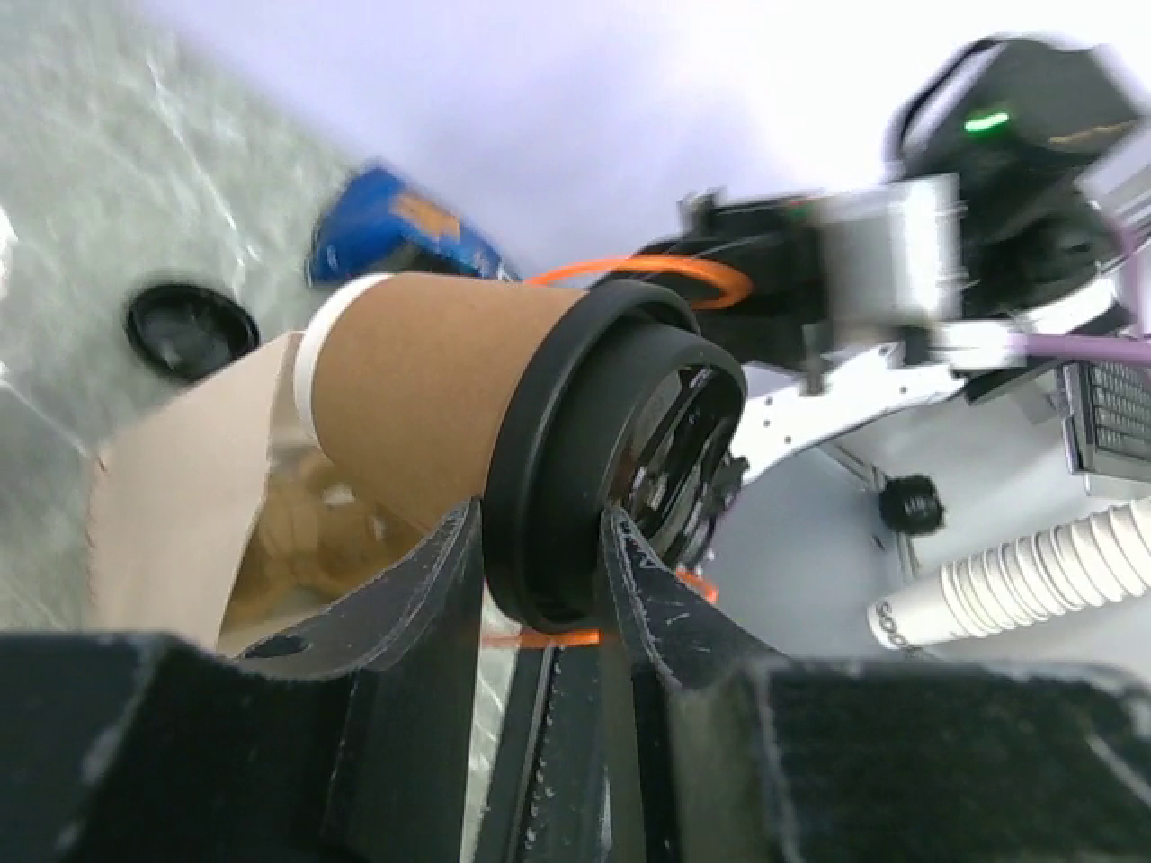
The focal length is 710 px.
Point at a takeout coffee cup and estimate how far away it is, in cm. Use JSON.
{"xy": [452, 398], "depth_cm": 15.1}
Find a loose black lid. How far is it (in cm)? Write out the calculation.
Position in the image: (189, 328)
Edge pixels: (137, 353), (233, 300)
Apparent size = sqrt((233 - 137)**2 + (353 - 300)**2) = 110 px
Actual size ~ 8.3 cm
Depth = focal length * actual size / apparent size = 710 * 8.3 / 110 = 53.6 cm
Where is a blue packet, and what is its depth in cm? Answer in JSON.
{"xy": [405, 223], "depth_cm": 60.0}
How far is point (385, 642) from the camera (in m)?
0.077
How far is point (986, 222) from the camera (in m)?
0.283
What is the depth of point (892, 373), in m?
0.570
